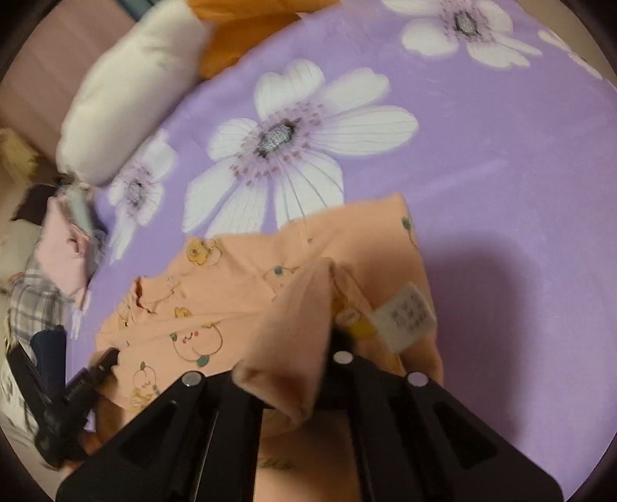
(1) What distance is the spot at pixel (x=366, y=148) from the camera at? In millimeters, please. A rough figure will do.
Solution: 148
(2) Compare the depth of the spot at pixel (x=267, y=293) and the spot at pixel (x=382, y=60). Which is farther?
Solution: spot at pixel (x=382, y=60)
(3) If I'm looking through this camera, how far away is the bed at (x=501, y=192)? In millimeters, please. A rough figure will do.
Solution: 94
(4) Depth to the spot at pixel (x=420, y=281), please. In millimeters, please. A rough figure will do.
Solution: 95
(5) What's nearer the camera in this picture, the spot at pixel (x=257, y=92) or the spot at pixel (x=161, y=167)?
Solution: spot at pixel (x=257, y=92)
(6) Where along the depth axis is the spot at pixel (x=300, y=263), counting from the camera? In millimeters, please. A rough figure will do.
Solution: 128
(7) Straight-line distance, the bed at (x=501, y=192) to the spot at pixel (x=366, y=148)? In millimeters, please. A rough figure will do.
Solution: 93
